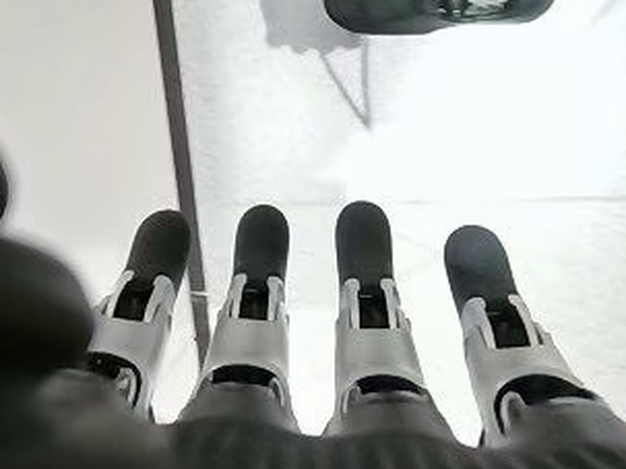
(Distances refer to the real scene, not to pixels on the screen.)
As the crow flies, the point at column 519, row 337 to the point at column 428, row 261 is 0.491 m.
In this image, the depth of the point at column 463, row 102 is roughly 0.543 m.
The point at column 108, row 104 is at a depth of 0.404 m.
